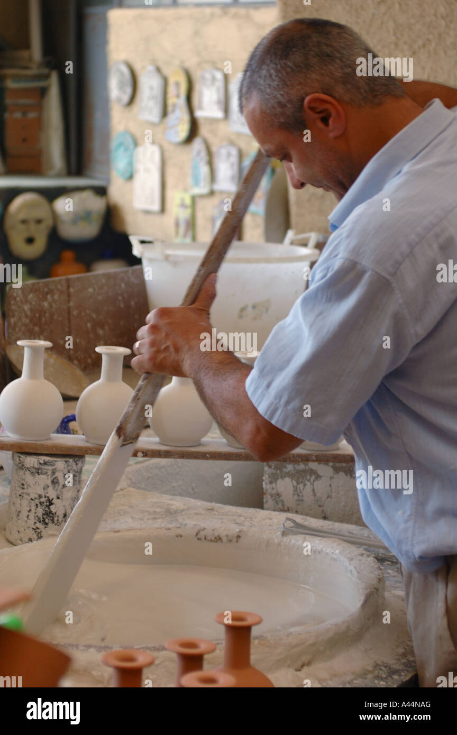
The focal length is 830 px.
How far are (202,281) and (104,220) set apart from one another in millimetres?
6562

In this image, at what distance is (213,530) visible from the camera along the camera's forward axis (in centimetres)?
264

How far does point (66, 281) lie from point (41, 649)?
410 cm

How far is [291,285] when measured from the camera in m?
5.07

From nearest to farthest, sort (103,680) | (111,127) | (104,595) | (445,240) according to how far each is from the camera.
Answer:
(445,240)
(103,680)
(104,595)
(111,127)

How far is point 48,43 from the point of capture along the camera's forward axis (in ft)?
29.7

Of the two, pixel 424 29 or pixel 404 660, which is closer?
pixel 404 660

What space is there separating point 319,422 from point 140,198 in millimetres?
6942

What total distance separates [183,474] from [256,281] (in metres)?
1.63

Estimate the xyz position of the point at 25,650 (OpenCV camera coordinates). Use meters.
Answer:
(-0.27, 0.38, 1.12)

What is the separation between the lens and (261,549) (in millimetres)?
2611

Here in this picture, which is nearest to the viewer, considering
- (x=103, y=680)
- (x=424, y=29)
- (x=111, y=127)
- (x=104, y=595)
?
(x=103, y=680)

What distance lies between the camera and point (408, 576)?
178cm

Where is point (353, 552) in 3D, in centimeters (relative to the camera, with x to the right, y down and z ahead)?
(38, 57, 252)

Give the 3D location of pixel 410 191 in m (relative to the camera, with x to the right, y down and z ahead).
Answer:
(0.31, -0.30, 1.41)

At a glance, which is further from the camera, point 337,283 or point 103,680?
point 103,680

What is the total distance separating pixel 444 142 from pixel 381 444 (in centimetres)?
57

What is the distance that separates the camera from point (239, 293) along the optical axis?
5078 mm

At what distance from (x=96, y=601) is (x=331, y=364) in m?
1.24

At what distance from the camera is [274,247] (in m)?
5.57

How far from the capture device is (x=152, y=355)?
6.07 ft

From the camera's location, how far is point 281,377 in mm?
1475
